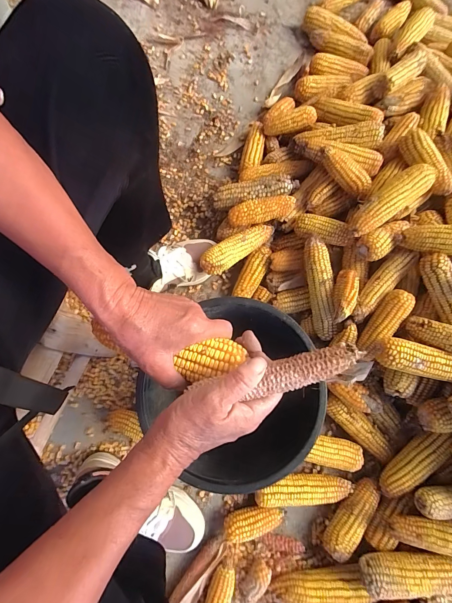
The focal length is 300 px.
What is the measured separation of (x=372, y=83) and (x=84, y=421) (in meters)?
0.939

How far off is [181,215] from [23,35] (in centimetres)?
46.0

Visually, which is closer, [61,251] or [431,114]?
[61,251]

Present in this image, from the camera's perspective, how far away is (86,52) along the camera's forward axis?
0.788 feet

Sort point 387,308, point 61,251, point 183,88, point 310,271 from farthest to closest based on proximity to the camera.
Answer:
1. point 183,88
2. point 310,271
3. point 387,308
4. point 61,251

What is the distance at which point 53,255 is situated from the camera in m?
0.239

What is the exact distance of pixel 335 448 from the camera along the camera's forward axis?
0.540 m

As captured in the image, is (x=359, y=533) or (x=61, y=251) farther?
(x=359, y=533)

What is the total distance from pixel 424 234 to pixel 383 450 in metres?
0.392

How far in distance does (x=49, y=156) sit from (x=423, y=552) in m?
0.752

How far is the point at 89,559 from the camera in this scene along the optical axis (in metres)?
0.194

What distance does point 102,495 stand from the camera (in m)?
0.217

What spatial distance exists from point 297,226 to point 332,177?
114mm

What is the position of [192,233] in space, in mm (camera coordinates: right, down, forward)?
(-75, -154, 671)

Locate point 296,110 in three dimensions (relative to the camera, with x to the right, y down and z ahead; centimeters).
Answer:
(15.5, -41.7, 65.2)

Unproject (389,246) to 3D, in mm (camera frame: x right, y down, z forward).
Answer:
(289, -96, 526)

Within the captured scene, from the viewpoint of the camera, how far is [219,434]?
239 millimetres

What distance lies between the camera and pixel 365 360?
0.521m

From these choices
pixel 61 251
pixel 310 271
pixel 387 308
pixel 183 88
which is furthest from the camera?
pixel 183 88

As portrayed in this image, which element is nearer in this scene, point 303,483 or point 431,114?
point 303,483

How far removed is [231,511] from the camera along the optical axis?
1.800 ft

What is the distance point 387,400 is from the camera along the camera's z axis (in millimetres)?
555

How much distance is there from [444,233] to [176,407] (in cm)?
50.8
